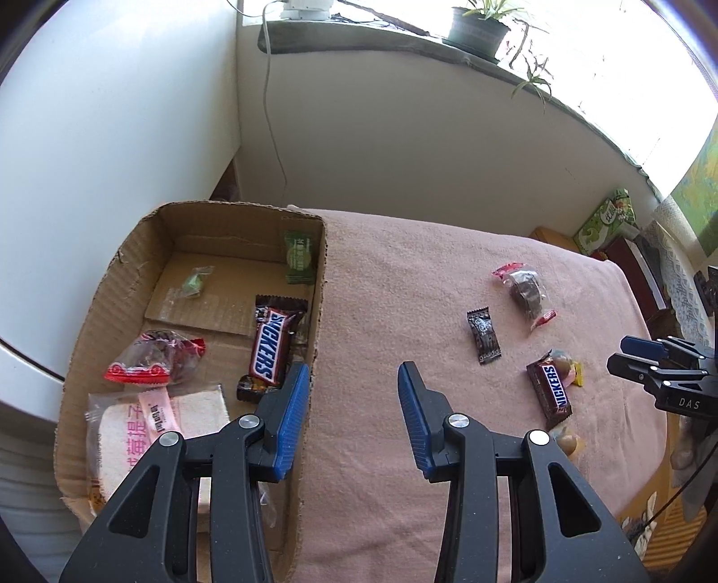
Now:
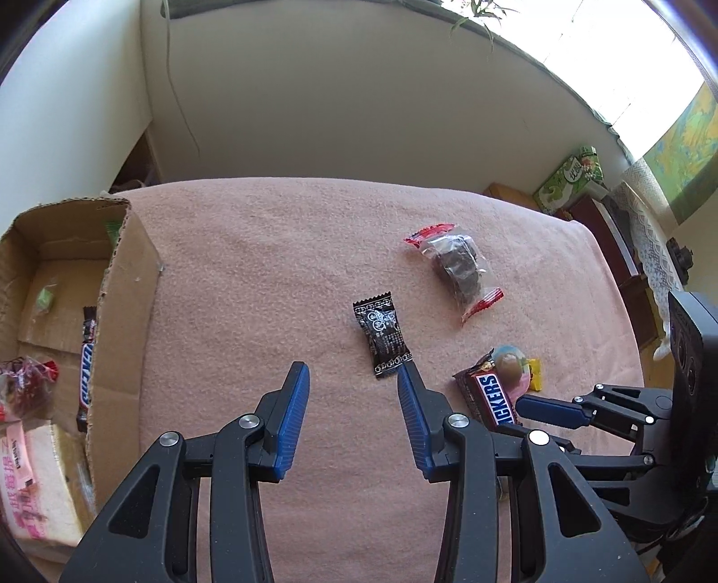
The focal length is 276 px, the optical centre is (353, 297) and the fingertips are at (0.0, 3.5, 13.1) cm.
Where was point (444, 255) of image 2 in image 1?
[519, 284]
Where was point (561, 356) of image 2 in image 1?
[596, 364]
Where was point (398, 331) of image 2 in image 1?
[494, 333]
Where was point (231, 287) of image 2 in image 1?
[383, 295]
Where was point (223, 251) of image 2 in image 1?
[372, 269]
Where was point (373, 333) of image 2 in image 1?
[480, 333]
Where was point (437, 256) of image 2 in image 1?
[514, 285]
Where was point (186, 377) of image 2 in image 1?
[352, 357]
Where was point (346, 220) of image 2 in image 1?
[453, 256]
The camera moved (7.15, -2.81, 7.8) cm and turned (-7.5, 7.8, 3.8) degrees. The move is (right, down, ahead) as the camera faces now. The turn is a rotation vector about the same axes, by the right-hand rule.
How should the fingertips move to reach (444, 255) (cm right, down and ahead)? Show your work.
Same point in image 1: (519, 284)
Lens distortion: too large to triangulate
Estimated depth ~ 19.4 cm
Right of the camera ~ 6.6 cm
Down from the camera ~ -3.1 cm
From the fingertips = (right, down, depth) - fingertips = (6.6, -3.1, 19.4) - (0.0, 3.5, 13.1) = (6.6, -6.6, 6.3) cm
Between the fingers? no
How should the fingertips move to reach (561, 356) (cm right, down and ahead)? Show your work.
Same point in image 1: (596, 364)
Lens distortion: too large to triangulate
Estimated depth ~ 21.2 cm
Right of the camera ~ 20.5 cm
Down from the camera ~ 5.8 cm
From the fingertips = (right, down, depth) - fingertips = (20.5, 5.8, 21.2) - (0.0, 3.5, 13.1) = (20.5, 2.3, 8.1) cm
Between the fingers? no
